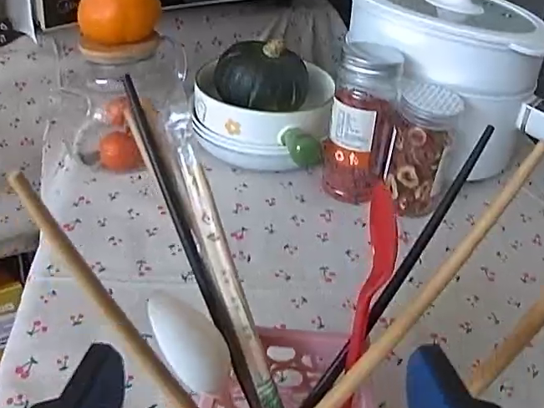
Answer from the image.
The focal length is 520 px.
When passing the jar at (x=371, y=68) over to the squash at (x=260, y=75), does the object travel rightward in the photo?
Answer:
no
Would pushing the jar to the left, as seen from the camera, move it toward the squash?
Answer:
yes
